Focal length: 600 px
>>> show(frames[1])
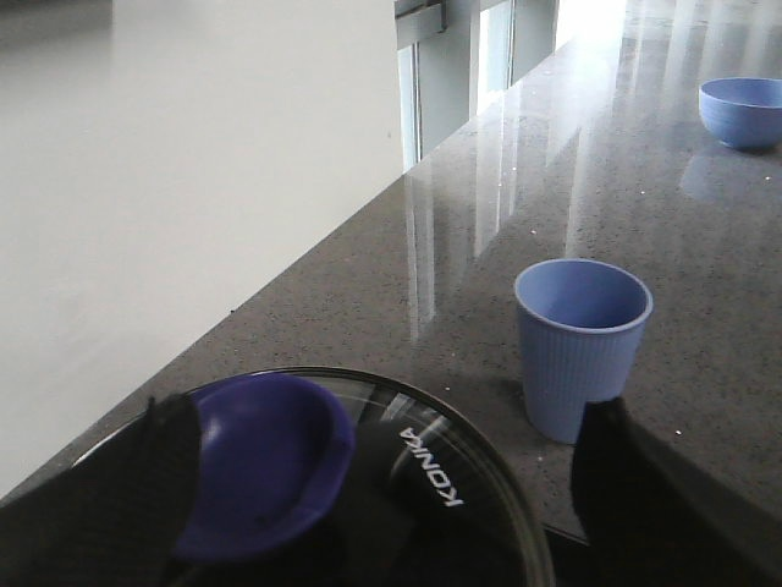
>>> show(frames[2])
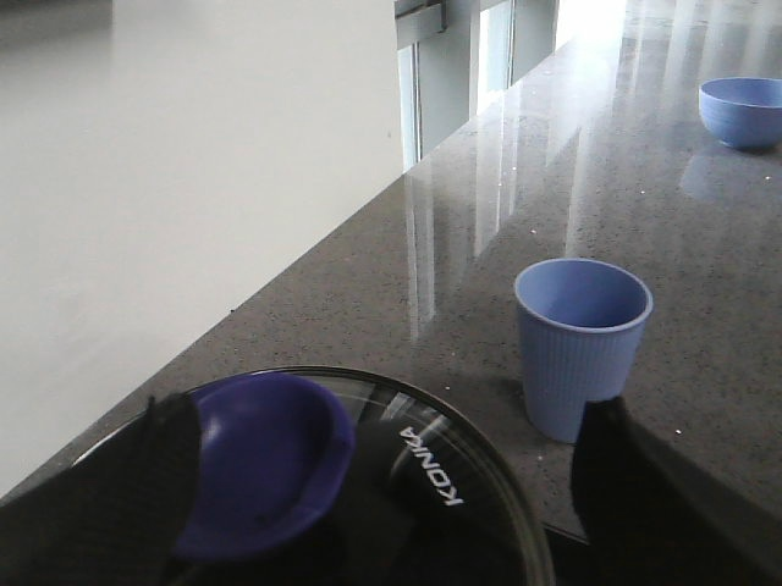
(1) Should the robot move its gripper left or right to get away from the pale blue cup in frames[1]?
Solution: left
